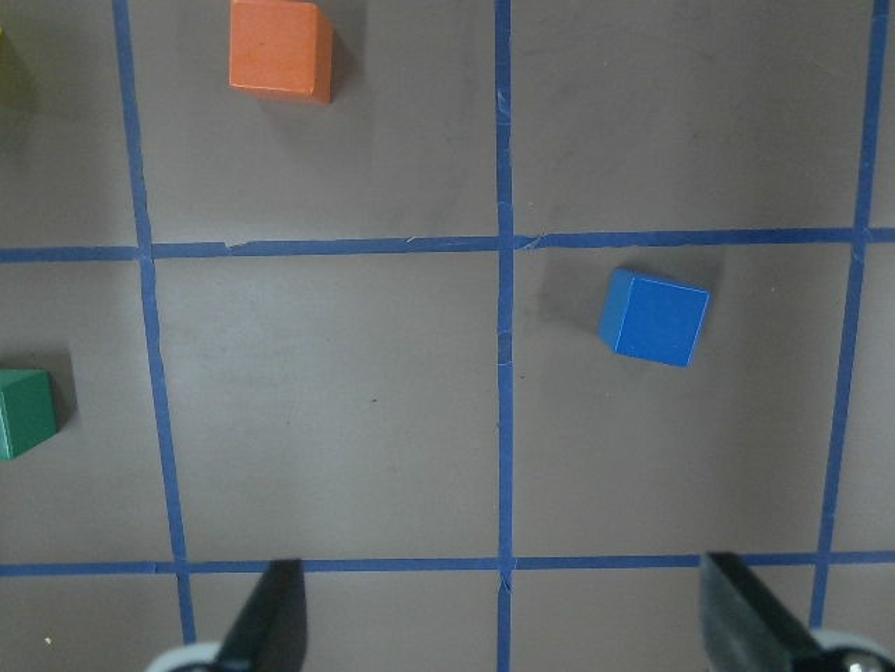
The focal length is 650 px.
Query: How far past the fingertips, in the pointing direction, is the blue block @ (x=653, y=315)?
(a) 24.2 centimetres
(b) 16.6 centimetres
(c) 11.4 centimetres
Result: a
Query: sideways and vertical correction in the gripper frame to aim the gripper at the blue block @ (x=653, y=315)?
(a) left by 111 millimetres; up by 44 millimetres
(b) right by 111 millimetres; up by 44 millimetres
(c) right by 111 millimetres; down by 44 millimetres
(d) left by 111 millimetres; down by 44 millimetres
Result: b
